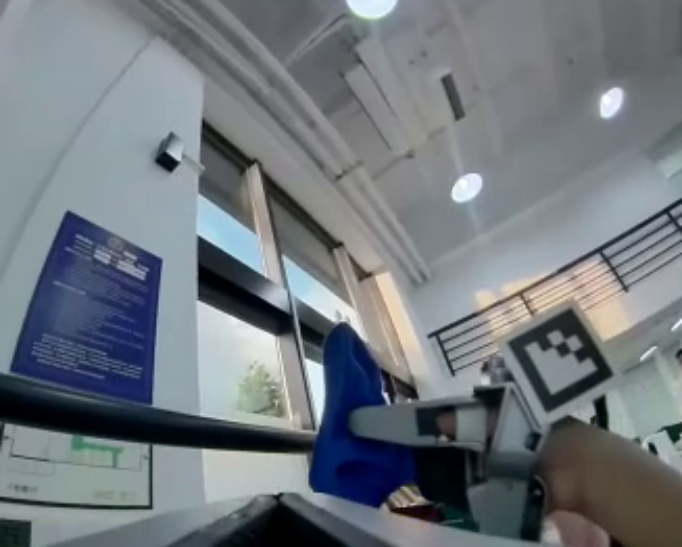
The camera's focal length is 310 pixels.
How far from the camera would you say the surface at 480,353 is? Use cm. about 493.9 centimeters
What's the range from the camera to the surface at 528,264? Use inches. about 210.2 inches
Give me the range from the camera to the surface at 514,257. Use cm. about 548.8 centimeters
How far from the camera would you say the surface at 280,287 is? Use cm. about 201.3 centimeters
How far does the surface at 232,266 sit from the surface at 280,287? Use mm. about 438 millimeters
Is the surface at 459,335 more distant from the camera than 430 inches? no
